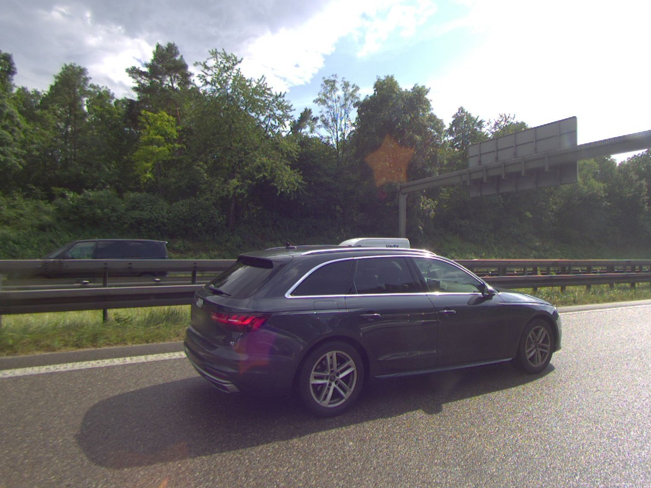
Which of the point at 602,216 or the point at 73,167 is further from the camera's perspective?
the point at 602,216

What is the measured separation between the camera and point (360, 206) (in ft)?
147

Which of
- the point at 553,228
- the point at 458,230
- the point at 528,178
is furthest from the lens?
the point at 553,228

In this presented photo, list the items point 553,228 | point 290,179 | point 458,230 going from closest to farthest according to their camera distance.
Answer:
point 290,179, point 458,230, point 553,228

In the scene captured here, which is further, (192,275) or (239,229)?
(239,229)

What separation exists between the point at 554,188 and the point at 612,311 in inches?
2109

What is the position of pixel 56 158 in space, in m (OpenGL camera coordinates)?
(-24.63, 7.58, -40.33)

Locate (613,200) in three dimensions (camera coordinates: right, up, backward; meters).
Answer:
(42.03, 6.10, -60.89)

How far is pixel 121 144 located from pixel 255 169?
50.5 ft

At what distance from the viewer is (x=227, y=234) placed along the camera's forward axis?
34320 millimetres

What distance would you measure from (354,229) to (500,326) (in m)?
36.1

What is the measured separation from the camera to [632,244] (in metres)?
63.1

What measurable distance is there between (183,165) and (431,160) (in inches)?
907

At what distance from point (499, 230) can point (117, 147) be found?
42.2 meters

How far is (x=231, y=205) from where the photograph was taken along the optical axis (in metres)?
35.1

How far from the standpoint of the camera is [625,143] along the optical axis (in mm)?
19625

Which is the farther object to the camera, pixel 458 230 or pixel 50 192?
pixel 458 230

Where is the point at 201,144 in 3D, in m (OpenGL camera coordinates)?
(-10.50, 8.15, -36.81)

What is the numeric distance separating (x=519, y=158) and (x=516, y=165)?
0.53m

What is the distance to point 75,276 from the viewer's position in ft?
28.9

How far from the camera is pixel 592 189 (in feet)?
181

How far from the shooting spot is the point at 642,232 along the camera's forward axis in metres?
67.3

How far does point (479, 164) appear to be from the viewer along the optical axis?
88.8ft
